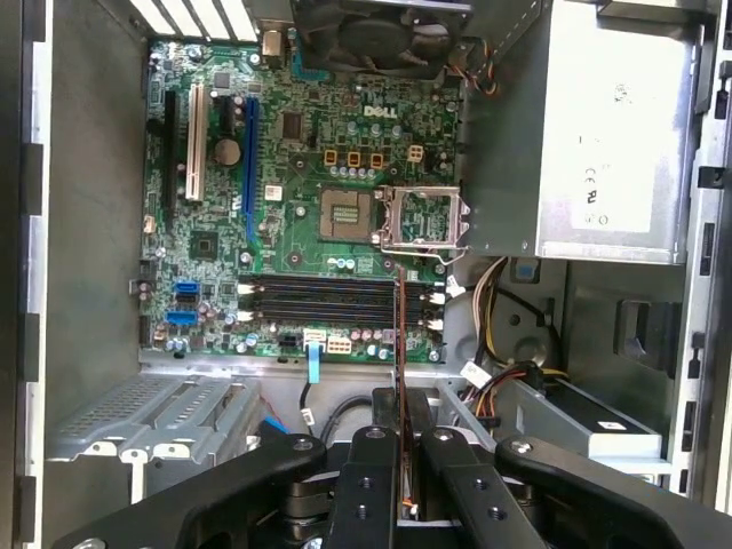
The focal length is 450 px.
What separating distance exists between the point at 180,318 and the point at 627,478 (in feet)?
1.095

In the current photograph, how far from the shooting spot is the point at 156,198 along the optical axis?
35.4 cm

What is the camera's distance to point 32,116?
200 mm

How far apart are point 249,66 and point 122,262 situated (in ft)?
0.588

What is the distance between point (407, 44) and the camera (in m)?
0.266

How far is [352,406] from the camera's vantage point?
387mm

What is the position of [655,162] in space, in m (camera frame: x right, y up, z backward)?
(0.150, 0.061, -0.233)

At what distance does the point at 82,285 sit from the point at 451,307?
0.890 feet

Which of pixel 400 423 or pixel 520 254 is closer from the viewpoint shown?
pixel 400 423

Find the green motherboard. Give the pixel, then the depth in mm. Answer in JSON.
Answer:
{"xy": [287, 172], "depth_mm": 360}

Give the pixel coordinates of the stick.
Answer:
(402, 336)

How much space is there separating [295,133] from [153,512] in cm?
31.7

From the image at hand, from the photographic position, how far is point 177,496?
0.087m

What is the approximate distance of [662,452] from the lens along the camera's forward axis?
0.786ft

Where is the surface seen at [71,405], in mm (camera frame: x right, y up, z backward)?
(-180, -76, -272)

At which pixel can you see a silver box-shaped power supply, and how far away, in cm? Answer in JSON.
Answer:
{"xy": [618, 137], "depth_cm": 23.0}

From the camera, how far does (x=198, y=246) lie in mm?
358

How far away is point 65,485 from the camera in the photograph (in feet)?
0.863

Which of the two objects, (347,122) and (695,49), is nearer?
(695,49)
